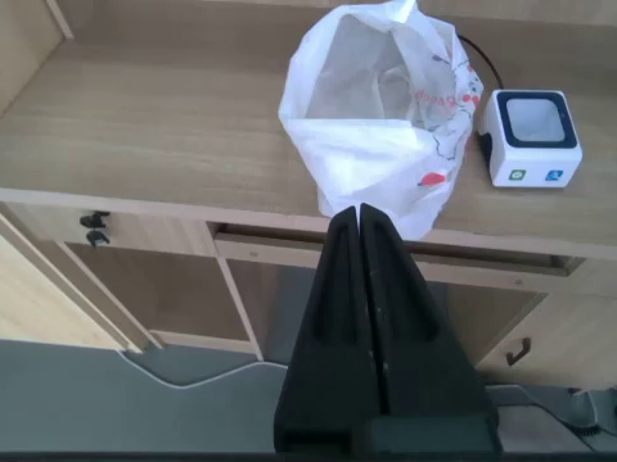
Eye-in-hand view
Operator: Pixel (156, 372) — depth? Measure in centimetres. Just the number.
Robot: 102.5
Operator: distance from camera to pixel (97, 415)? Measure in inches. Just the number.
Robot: 38.1
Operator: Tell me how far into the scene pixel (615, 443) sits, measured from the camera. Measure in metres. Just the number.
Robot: 0.924
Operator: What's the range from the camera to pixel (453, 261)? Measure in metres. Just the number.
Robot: 0.531
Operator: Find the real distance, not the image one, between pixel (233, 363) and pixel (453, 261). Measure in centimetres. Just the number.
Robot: 69.2
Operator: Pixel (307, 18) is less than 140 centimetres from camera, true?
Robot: yes
